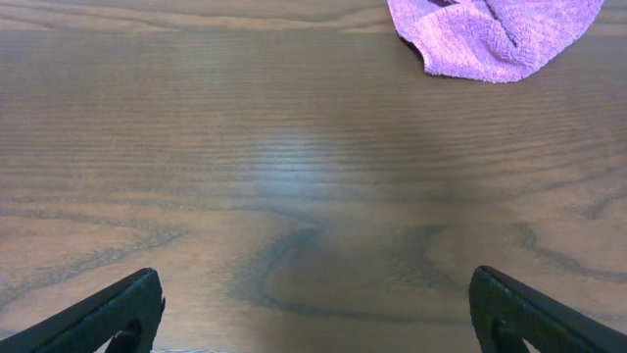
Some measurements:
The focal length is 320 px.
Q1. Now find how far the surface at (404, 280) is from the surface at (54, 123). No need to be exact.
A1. About 262 mm

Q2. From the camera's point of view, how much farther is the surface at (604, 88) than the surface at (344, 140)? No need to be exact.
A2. About 36 mm

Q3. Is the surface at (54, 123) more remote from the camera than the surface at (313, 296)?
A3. Yes

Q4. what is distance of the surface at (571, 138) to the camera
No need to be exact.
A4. About 240 mm

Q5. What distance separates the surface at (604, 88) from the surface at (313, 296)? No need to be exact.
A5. About 298 mm

